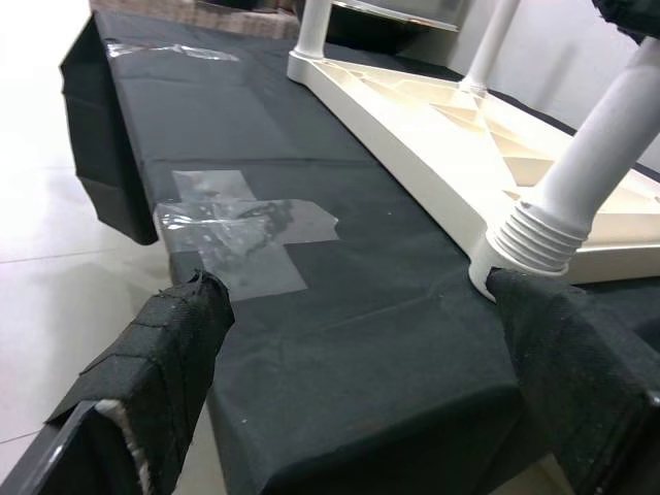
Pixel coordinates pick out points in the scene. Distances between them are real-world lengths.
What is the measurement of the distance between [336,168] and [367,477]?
0.901 feet

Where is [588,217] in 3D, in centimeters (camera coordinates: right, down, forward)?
(15.8, -1.8, 26.0)

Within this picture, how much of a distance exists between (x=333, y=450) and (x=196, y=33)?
73.1cm

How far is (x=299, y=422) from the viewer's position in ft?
0.597

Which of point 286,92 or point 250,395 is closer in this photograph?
point 250,395

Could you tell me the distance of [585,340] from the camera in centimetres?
7.2

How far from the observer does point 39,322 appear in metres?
0.959

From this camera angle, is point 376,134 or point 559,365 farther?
point 376,134

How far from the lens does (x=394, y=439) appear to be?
0.189m

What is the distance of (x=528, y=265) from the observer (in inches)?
10.93

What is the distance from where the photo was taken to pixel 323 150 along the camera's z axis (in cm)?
42.1

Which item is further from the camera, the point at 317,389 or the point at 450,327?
the point at 450,327

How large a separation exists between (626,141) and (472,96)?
51.5 centimetres

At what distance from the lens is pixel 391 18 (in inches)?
35.55

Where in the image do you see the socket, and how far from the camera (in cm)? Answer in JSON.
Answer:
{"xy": [531, 242], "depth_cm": 27.2}

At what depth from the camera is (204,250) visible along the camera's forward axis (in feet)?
0.853

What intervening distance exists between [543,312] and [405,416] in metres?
0.131

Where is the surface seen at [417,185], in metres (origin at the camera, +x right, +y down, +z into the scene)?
(0.075, -0.056, 0.384)
